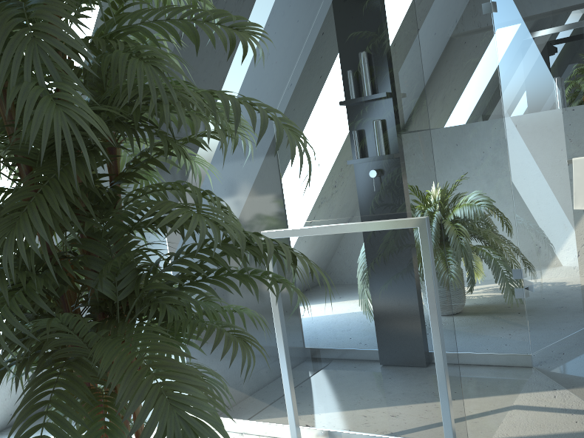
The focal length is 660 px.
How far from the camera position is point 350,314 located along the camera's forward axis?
2.42m

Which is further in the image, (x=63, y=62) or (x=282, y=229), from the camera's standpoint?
(x=282, y=229)

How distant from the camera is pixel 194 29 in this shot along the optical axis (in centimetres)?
148

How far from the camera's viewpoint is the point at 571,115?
2433 millimetres

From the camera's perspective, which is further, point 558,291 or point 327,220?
point 558,291

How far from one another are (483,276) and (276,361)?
116cm

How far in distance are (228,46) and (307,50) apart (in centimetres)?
35

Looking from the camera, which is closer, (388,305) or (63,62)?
(63,62)

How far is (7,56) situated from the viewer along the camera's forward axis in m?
0.99

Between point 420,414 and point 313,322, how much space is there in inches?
19.9

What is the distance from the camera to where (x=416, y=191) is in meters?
2.23

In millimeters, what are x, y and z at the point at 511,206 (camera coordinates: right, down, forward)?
(1006, -59, 3061)

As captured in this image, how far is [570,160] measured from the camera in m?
2.48

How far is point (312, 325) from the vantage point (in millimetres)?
2507

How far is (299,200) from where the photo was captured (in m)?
2.46

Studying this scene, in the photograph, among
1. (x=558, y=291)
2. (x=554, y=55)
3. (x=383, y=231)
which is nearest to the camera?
(x=383, y=231)

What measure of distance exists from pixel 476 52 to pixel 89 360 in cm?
239

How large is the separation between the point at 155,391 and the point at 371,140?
147 centimetres

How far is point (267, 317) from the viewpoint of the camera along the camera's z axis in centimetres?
261

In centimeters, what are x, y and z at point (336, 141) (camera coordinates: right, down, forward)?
(16, -27, 235)

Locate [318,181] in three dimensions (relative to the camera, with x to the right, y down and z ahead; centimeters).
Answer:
(10, -14, 241)

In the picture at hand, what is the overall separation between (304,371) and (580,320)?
108 centimetres

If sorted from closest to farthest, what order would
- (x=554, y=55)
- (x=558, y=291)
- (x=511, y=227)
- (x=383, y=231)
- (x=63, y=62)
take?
(x=63, y=62), (x=383, y=231), (x=554, y=55), (x=558, y=291), (x=511, y=227)
